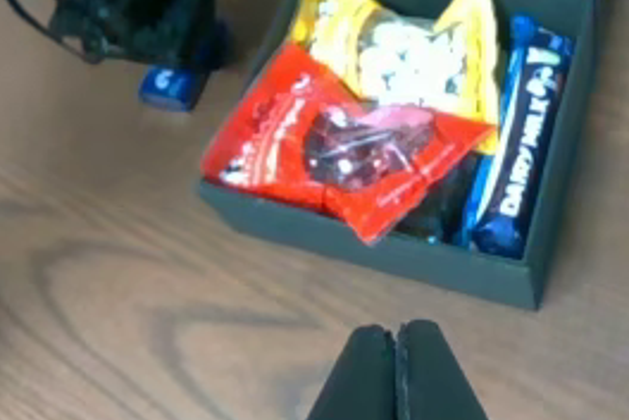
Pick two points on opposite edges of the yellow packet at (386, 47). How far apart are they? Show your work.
Actual size ~ 13.2 cm
Endpoints: (300, 44), (495, 52)
Size in the image = sqrt((495 - 300)**2 + (52 - 44)**2) = 195 px
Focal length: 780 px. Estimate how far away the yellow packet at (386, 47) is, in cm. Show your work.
Depth = focal length * actual size / size in the image = 780 * 13.2 / 195 = 52.8 cm
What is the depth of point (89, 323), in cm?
50.7
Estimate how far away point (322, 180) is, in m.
0.448
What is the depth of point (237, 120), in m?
0.473
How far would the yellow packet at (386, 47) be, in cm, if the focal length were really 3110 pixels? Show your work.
Depth = focal length * actual size / size in the image = 3110 * 13.2 / 195 = 210.5 cm
